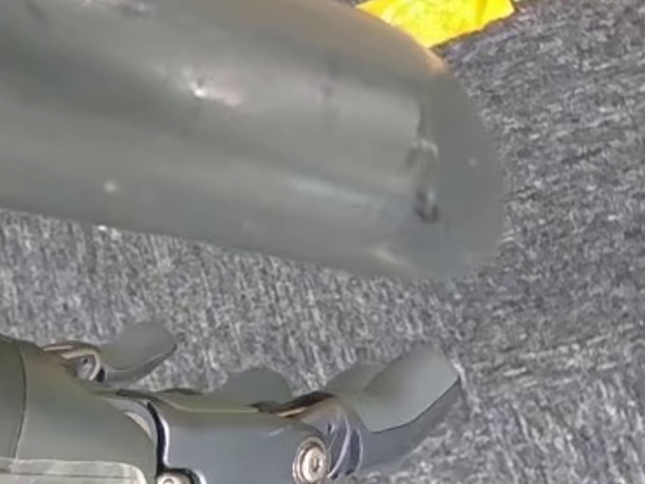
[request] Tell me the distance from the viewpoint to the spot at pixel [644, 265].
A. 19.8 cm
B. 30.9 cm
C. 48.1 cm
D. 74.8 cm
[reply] D
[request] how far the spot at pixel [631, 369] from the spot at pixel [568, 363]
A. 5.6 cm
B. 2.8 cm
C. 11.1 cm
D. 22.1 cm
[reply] A
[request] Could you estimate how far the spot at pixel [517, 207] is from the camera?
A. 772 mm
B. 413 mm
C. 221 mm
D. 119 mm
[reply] A
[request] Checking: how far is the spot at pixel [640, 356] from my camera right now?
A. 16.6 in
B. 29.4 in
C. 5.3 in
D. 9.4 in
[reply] B
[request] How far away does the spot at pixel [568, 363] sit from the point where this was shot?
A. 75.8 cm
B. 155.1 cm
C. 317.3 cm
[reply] A
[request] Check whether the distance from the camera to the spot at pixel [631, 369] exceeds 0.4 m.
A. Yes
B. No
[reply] A
